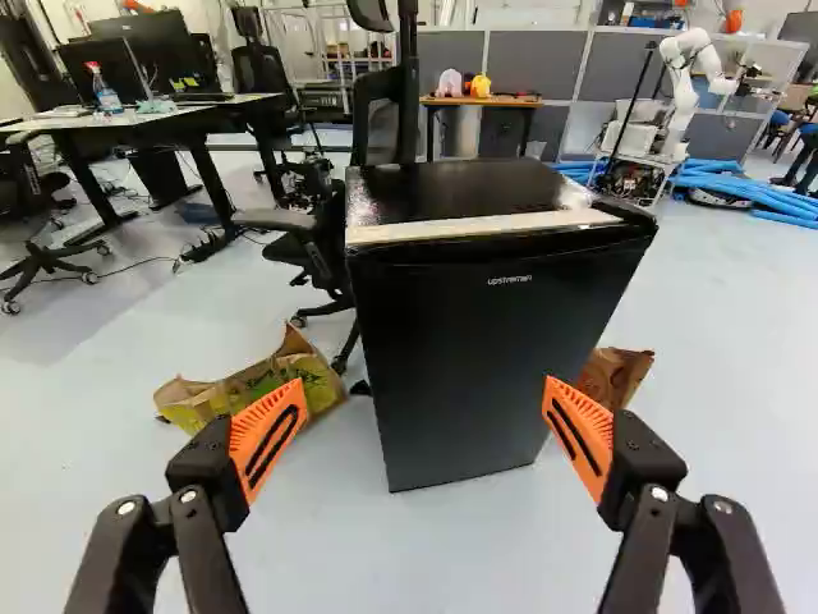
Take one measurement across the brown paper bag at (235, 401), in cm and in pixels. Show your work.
Actual span ≈ 45.7 cm
Edge pixels: (182, 427), (325, 358)
Apparent span = sqrt((325 - 182)^2 + (427 - 358)^2) = 159 px
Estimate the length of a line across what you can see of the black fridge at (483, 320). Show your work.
Actual span ≈ 44.8 cm
Edge pixels: (360, 330), (613, 311)
Apparent span = sqrt((613 - 360)^2 + (330 - 311)^2) = 254 px
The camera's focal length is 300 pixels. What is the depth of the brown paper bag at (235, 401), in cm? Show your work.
Depth = focal length * actual span / apparent span = 300 * 45.7 / 159 = 86.2 cm
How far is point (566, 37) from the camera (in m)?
2.228
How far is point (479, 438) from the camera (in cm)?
77.1
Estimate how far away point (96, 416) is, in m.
1.111
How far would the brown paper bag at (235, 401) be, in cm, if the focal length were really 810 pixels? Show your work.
Depth = focal length * actual span / apparent span = 810 * 45.7 / 159 = 232.8 cm
